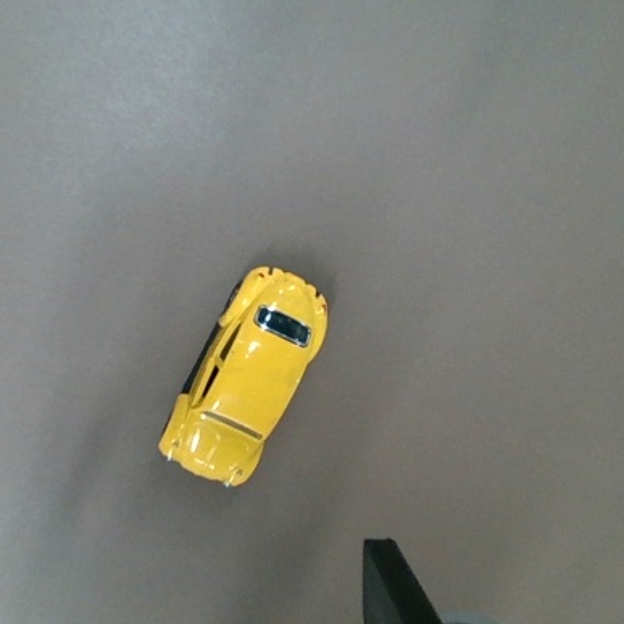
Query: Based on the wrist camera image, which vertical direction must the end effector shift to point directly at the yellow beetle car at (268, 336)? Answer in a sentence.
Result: The gripper, to aim squarely at the yellow beetle car at (268, 336), must move in the image up.
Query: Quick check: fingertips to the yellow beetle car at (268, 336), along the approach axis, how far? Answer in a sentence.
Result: Ignoring sideways offset, the yellow beetle car at (268, 336) is ahead of the fingertips along the gripper's axis by 0.124 m.
